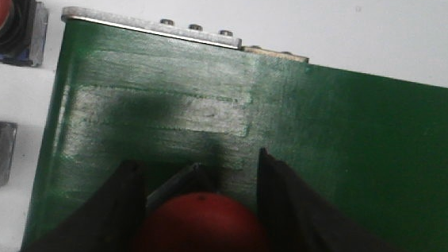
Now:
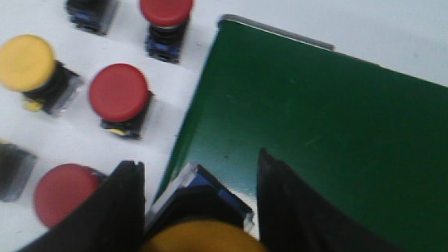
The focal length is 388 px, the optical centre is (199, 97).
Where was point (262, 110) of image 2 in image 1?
[143, 152]
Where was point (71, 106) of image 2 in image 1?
out of view
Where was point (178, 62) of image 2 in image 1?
[38, 65]
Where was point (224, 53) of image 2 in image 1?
[75, 73]
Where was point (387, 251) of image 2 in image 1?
on the gripper
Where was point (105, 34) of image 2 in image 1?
out of view
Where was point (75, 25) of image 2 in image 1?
out of view
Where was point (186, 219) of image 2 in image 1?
on the gripper
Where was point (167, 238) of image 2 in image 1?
on the gripper
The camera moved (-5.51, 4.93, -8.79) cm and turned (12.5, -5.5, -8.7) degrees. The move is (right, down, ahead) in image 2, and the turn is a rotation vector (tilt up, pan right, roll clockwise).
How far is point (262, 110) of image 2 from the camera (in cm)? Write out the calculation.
Same point in image 1: (143, 152)
Lens distortion: small
Corrected for the turn = (143, 152) rotated by (-12.5, 5.5, 8.7) degrees = (164, 234)
Parallax in y = 234 - 110 = 124 px
Pixels from centre = 234 - 97 = 137 px
Depth = (focal length × move down - pixels from centre × move ahead) / parallax = (388 × 4.93 - 137 × (-8.79)) / 124 = (1912.84 - (-1204.23)) / 124 = 3117.07 / 124 = 25.1 cm
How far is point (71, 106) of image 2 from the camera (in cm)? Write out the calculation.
Same point in image 1: out of view, so can't triangulate
Estimated depth ≈ 31.8 cm
